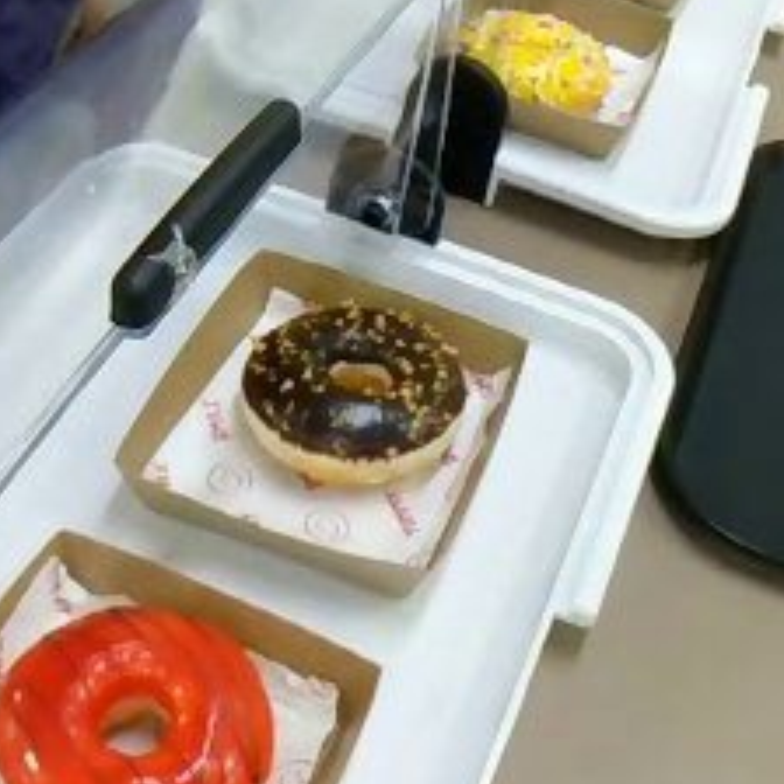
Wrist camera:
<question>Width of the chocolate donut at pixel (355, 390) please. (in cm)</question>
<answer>About 9.1 centimeters</answer>
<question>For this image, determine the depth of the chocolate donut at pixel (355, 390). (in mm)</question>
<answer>About 519 millimeters</answer>
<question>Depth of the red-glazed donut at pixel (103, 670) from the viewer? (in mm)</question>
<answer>About 403 millimeters</answer>
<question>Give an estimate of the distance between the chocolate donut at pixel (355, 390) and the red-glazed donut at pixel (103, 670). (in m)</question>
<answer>About 0.170 meters</answer>
